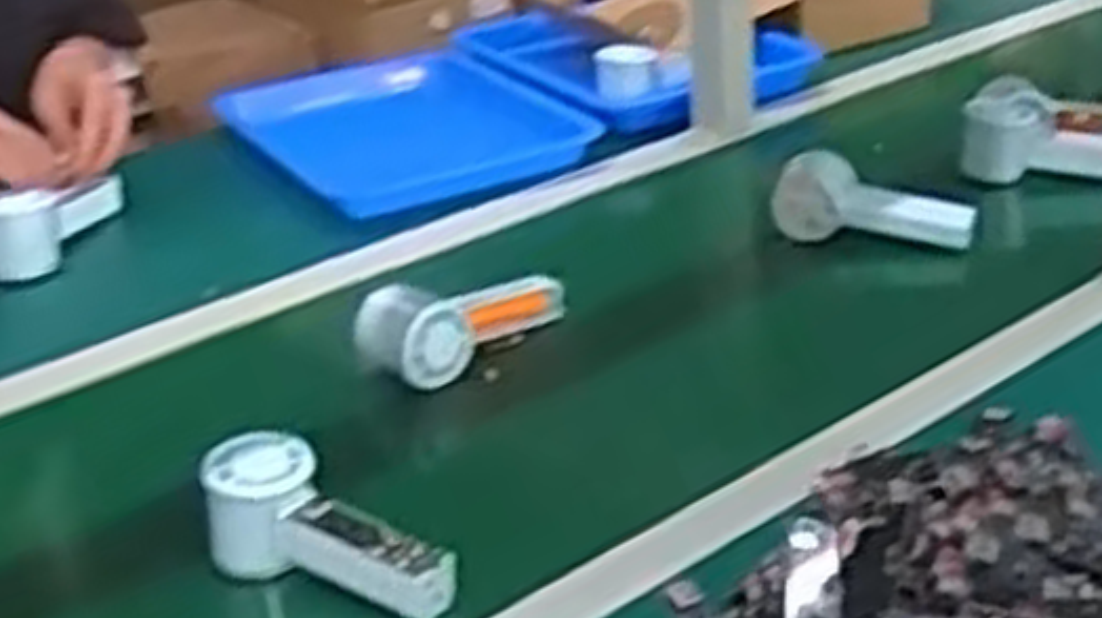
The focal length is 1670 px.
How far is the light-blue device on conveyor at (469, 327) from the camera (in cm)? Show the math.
Edges: (351, 329), (564, 315)
Real span ≈ 14.6 cm
Span in pixels = √((564 - 351)² + (329 - 315)²) = 213 px
Distance = focal length × real span / span in pixels = 1670 × 14.6 / 213 = 114.5 cm
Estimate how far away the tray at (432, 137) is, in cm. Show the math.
Edges: (216, 102), (602, 134)
Real span ≈ 36.4 cm
Span in pixels = √((602 - 216)² + (134 - 102)²) = 387 px
Distance = focal length × real span / span in pixels = 1670 × 36.4 / 387 = 157.1 cm
